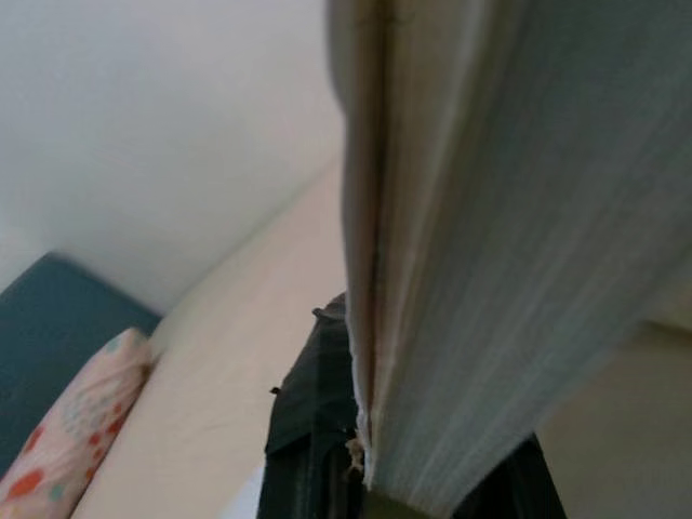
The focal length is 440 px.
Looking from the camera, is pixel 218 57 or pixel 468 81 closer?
pixel 468 81

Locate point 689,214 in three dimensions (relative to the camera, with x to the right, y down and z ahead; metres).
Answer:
(0.066, -0.007, 0.084)

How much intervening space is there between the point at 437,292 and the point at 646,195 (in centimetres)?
4.1

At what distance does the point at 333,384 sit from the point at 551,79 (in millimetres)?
62

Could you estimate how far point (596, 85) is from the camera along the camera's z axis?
0.242 ft

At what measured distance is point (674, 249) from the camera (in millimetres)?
74

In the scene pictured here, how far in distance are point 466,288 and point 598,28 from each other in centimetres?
5.1

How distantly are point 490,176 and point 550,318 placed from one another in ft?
0.08

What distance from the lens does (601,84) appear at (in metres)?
0.07

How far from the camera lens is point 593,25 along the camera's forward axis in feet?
0.25

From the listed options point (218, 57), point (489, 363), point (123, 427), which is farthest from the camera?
point (123, 427)

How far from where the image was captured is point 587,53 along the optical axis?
0.246ft

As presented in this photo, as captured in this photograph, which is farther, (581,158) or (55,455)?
(55,455)

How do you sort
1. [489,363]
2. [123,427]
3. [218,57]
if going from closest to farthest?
[489,363]
[218,57]
[123,427]

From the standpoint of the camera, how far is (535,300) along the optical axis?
70 mm

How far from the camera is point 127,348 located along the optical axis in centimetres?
104.4

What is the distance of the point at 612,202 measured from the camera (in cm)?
7.3

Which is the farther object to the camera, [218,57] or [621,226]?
[218,57]

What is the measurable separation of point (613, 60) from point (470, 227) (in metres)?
0.04

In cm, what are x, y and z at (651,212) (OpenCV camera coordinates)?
(5.2, -0.7, 7.4)

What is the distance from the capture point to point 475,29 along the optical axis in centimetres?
8.0

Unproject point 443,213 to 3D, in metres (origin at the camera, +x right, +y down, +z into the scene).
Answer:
(0.016, -0.006, 0.069)

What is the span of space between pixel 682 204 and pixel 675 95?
1.9 cm
